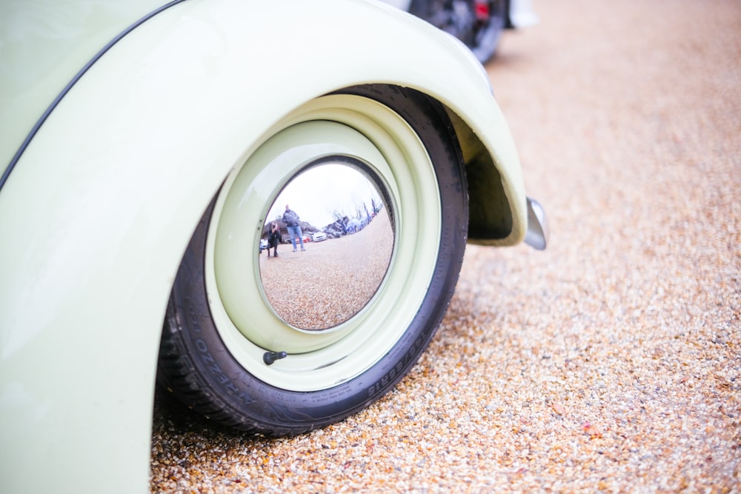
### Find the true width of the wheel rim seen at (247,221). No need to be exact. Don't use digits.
four hundred eleven millimetres

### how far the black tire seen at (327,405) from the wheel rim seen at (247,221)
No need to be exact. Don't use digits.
two hundred eighty-nine millimetres

